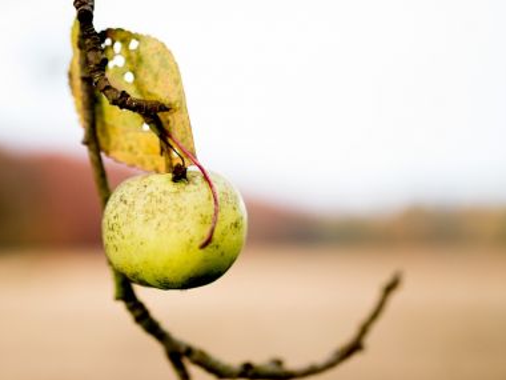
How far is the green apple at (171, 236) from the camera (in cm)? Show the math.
Edge pixels: (101, 228), (247, 228)
True size ~ 3.1 cm
Size in pixels = 247 - 101 = 146 px
Focal length ~ 1310 px
Depth = focal length * true size / size in pixels = 1310 * 3.1 / 146 = 27.8 cm
